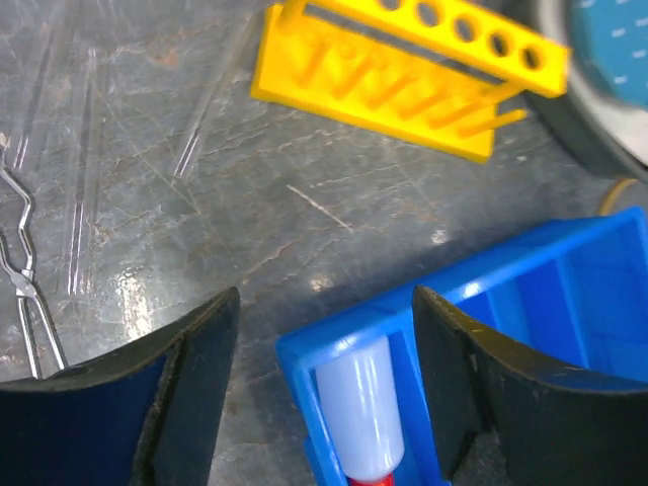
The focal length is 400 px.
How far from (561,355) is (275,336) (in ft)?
0.902

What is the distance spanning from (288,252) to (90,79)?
0.194 metres

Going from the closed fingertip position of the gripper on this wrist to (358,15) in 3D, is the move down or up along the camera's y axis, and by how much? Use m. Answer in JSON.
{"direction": "up", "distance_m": 0.171}

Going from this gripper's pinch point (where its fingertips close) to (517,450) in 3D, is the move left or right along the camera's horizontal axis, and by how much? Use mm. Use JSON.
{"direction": "right", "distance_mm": 34}

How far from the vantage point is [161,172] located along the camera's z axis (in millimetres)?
299

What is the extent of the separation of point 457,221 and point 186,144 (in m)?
0.255

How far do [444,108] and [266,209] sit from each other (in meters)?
0.192

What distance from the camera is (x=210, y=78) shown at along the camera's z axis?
313mm

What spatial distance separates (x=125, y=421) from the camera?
0.212 ft

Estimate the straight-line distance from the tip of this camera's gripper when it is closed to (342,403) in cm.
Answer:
16.8

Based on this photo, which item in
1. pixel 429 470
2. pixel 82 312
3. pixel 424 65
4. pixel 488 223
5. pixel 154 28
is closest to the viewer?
pixel 82 312

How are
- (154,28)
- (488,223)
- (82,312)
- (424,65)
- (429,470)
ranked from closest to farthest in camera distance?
(82,312), (154,28), (429,470), (424,65), (488,223)

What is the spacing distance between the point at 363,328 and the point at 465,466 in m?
0.170

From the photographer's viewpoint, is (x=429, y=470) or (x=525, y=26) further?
(x=525, y=26)

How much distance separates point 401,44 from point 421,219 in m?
0.167

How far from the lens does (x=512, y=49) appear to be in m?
0.300

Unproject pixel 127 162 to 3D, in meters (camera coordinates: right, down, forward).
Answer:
(-0.150, -0.061, 0.292)

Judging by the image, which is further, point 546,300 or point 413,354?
point 546,300

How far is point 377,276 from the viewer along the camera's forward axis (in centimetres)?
35.7

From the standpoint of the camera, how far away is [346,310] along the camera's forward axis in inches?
13.25

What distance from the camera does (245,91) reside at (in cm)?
32.2

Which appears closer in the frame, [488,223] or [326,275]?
[326,275]

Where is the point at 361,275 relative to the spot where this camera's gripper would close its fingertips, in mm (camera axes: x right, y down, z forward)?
(30, 9, 203)

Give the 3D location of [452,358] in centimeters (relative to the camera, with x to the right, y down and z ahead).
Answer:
(3.0, 2.8, 9.8)

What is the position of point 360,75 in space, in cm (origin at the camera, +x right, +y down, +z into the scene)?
(2.3, -12.6, 29.4)

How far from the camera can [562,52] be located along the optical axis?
1.035 ft

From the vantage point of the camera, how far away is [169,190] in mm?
301
